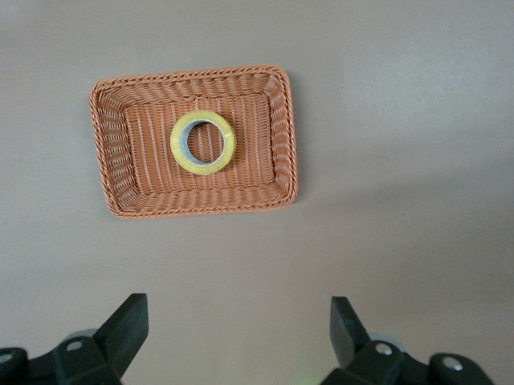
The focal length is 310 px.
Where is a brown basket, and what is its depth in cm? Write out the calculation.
Pixel: (136, 110)
Endpoints: (97, 151), (294, 134)
Size in the image = √((294 - 97)² + (151 - 134)²) = 198 px
Physical size ≈ 34.5 cm
Distance = focal length · physical size / size in the image = 310 · 34.5 / 198 = 54.0 cm
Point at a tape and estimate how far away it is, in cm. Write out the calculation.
Pixel: (181, 131)
Endpoints: (170, 142), (234, 142)
Size in the image = 234 - 170 = 64 px
Physical size ≈ 11.3 cm
Distance = focal length · physical size / size in the image = 310 · 11.3 / 64 = 54.7 cm
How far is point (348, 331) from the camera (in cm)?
11.9
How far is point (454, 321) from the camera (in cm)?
64.1
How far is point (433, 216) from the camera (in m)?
0.609
